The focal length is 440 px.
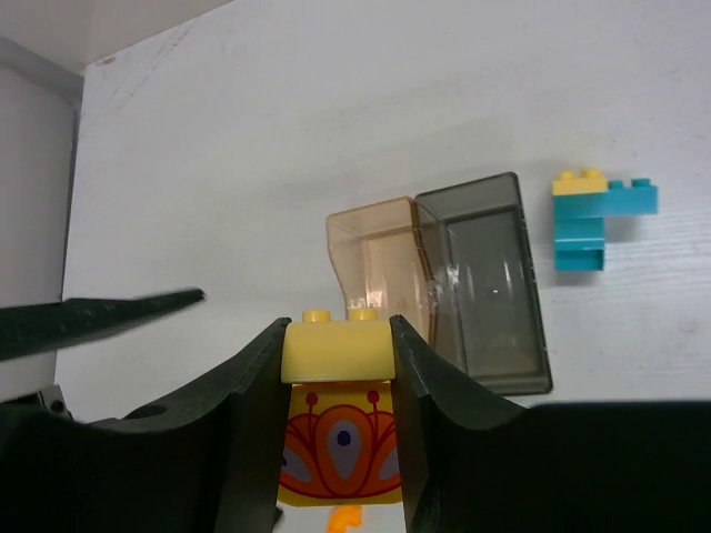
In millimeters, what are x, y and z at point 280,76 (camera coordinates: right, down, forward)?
(-91, -228, 515)

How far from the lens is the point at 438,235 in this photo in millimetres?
394

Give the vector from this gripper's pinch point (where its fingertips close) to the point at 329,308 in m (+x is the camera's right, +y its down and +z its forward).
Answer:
(-0.023, 0.019, 0.293)

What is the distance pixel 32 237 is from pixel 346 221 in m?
0.595

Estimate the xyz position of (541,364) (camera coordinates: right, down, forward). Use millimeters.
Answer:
(148, 77, 352)

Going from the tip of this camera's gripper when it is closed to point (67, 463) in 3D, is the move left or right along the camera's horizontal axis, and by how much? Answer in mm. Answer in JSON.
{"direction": "left", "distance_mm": 21}

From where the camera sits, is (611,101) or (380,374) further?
(611,101)

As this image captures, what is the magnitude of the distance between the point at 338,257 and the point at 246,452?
1.000 feet

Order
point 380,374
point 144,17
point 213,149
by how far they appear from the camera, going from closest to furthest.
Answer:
point 380,374 < point 213,149 < point 144,17

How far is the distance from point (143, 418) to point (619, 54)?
1.424 feet

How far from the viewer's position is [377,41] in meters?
0.463

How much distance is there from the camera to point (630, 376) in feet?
1.065

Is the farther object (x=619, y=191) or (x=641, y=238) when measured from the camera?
(x=641, y=238)

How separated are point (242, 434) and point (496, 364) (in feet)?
1.052

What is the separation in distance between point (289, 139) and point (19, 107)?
0.515 m

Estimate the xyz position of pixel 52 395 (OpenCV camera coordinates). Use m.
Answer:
(-0.160, 0.066, 0.227)

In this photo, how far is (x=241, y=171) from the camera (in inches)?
20.46

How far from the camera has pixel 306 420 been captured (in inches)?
5.54

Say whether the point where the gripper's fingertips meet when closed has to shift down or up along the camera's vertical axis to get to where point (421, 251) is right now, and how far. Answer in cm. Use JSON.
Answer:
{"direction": "up", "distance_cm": 3.4}

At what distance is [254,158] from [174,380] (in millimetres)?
279

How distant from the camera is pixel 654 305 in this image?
325mm

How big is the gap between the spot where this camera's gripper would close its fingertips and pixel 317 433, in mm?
35

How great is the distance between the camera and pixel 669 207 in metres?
0.330

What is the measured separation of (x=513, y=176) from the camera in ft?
1.052

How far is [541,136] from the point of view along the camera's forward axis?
1.239ft

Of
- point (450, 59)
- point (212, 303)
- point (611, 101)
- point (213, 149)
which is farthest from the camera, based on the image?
point (213, 149)

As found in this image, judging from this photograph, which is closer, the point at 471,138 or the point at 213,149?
the point at 471,138
